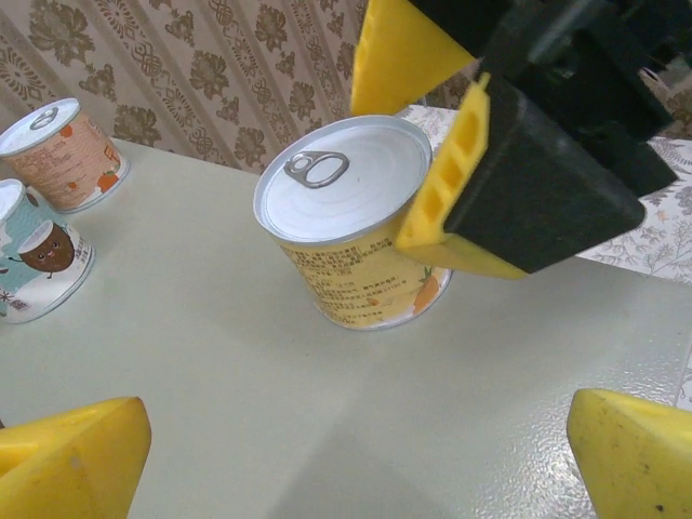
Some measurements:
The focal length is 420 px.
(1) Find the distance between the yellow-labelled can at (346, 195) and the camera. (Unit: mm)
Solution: roughly 162 millimetres
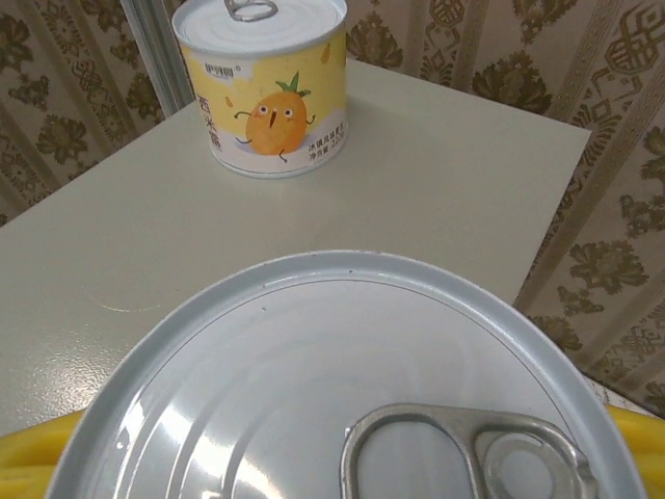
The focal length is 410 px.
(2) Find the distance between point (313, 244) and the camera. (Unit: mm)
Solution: roughly 172 millimetres
